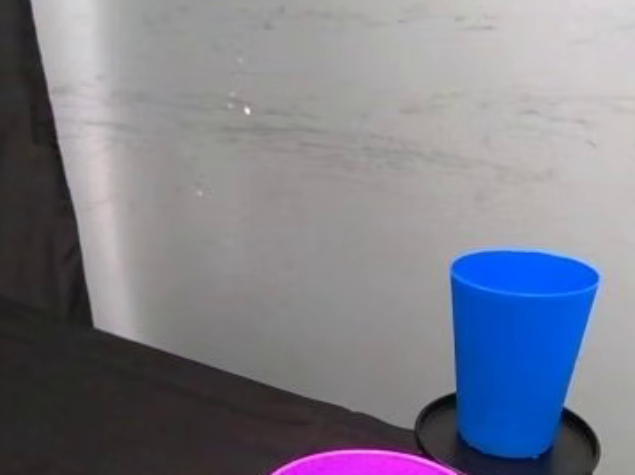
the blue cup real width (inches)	2.0
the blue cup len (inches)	3.7
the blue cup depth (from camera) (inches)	10.8
